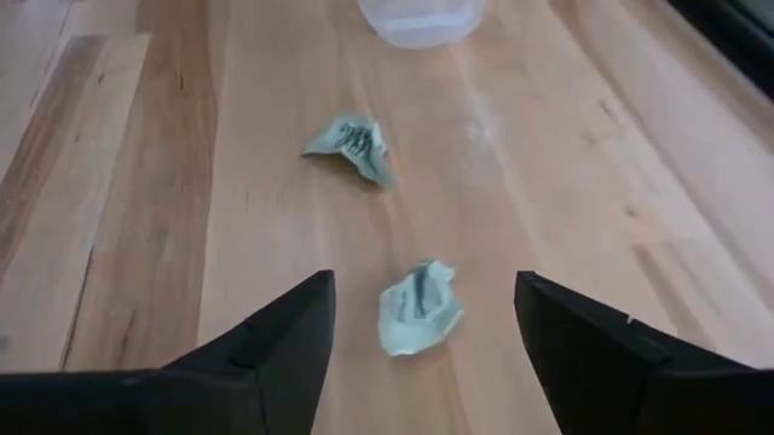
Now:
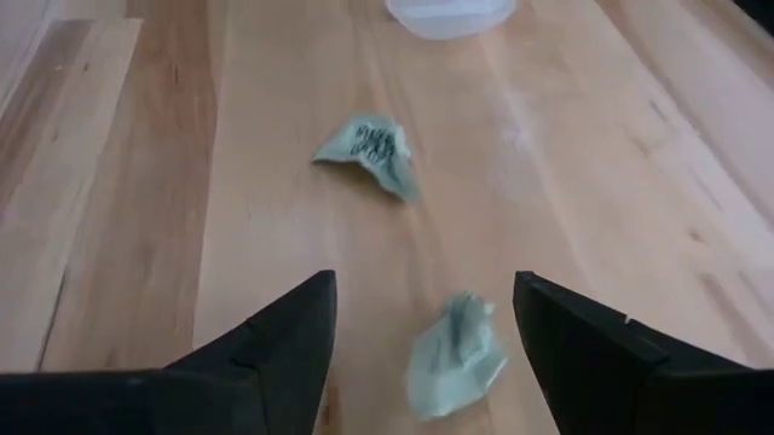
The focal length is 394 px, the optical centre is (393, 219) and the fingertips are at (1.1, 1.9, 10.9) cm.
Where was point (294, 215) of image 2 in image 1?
[287, 201]
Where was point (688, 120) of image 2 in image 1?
[631, 116]
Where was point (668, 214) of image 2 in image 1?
[609, 195]
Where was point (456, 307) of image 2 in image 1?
[420, 267]
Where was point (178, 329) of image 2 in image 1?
[188, 300]
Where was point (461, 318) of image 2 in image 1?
[424, 276]
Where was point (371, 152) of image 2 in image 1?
[352, 146]
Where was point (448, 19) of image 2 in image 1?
[422, 31]
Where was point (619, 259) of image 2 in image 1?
[566, 234]
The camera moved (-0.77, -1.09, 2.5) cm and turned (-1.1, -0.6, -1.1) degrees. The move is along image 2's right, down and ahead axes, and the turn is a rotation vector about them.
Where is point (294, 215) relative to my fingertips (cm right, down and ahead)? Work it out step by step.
In image 1: (287, 201)
Lens distortion: small
With the camera's turn undone = (287, 201) rotated by (1.1, 0.6, 1.1) degrees = (292, 191)
Parallax in y = 191 - 215 = -24 px
Pixels from centre = 191 - 219 = -28 px
Depth = (focal length × move down - pixels from centre × move ahead) / parallax = (394 × (-1.09) - (-28) × 2.5) / (-24) = (-429.46 - (-70)) / (-24) = -359.46 / (-24) = 15.0 cm
Right of the camera = (x - centre x) × depth / focal length = (294 - 393) × 15.0 / 394 = -3.8 cm
Down from the camera = (y - centre y) × depth / focal length = (215 - 219) × 15.0 / 394 = -0.2 cm
Offset = (right, down, depth) - fingertips = (-3.8, -0.2, 15.0) - (1.1, 1.9, 10.9) = (-4.9, -2.1, 4.1) cm
If I closed now, would that point be between the fingertips? no
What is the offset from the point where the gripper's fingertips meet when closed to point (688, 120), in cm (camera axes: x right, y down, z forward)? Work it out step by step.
In image 1: (631, 116)
Lens distortion: small
With the camera's turn undone = (631, 116) rotated by (1.1, 0.6, 1.1) degrees = (640, 112)
Parallax in x = 640 - 688 = -48 px
Pixels from centre = 640 - 393 = 247 px
Depth = (focal length × move right - pixels from centre × move ahead) / parallax = (394 × (-0.77) - 247 × 2.5) / (-48) = (-303.38 - 617.5) / (-48) = -920.88 / (-48) = 19.2 cm
Right of the camera ≈ 14.6 cm
Down from the camera ≈ -4.9 cm
Offset = (right, down, depth) - fingertips = (14.6, -4.9, 19.2) - (1.1, 1.9, 10.9) = (13.5, -6.8, 8.3) cm
If I closed now, would that point be between the fingertips? no
